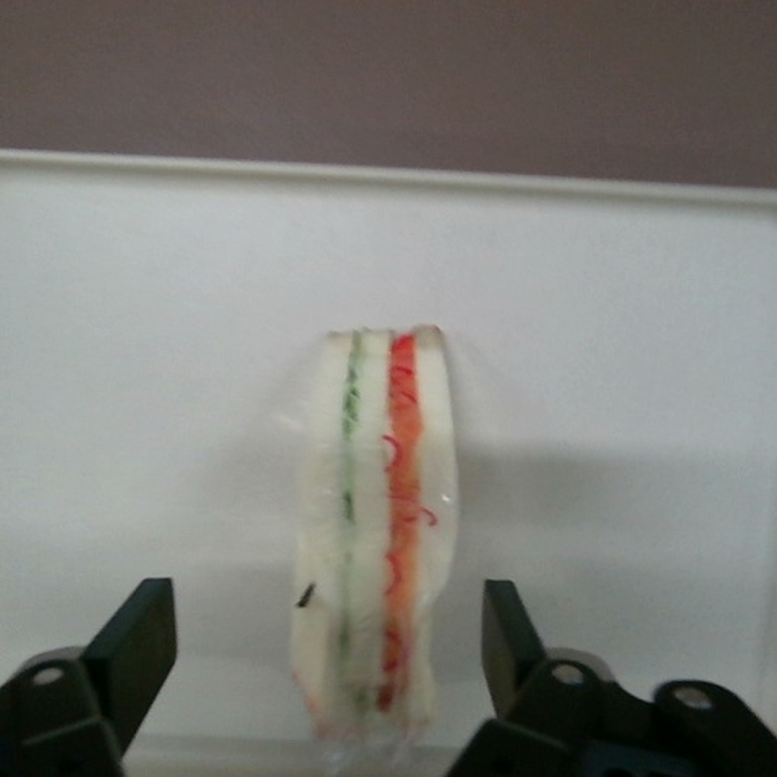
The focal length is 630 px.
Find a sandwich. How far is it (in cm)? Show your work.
Position in the image: (376, 536)
Edge pixels: (365, 737), (387, 331)
Apparent size = √((387 − 365)² + (737 − 331)²) = 407 px
Physical size ≈ 14.9 cm
Distance from the camera = focal length × physical size ÷ apparent size = 630 × 14.9 ÷ 407 = 23.1 cm
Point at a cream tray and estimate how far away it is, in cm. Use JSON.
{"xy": [102, 407], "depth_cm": 26.2}
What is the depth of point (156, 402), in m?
0.262
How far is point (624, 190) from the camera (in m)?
0.256
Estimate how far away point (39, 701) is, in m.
0.102
